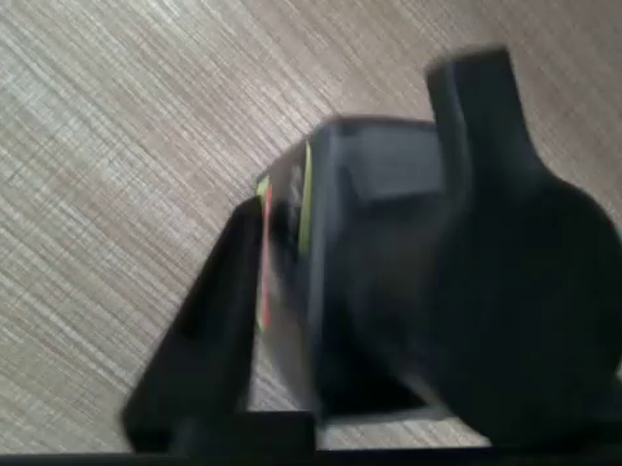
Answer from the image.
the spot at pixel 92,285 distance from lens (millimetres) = 165
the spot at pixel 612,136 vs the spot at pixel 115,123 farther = spot at pixel 612,136
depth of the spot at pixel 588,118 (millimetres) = 205
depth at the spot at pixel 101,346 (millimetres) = 167
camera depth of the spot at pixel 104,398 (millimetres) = 168
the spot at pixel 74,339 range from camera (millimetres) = 165
